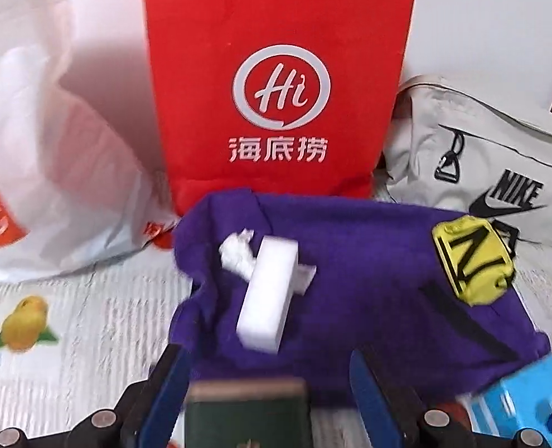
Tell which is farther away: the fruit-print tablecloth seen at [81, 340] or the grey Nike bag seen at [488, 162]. grey Nike bag
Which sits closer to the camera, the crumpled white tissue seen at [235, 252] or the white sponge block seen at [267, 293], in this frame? white sponge block
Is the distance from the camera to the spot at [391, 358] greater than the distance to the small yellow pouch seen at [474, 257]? nope
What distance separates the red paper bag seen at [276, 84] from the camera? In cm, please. 28.4
